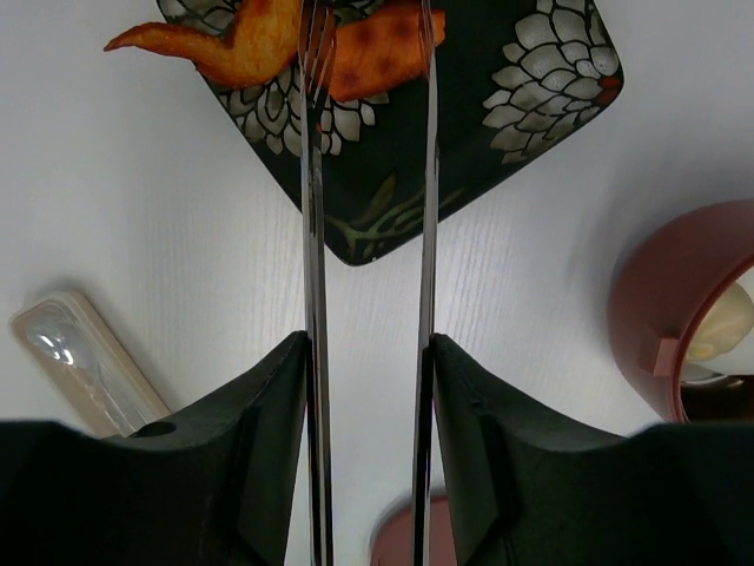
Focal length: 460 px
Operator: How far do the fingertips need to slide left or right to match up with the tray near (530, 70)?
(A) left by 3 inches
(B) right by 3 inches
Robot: B
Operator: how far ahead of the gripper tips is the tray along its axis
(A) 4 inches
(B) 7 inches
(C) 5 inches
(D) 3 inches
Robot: B
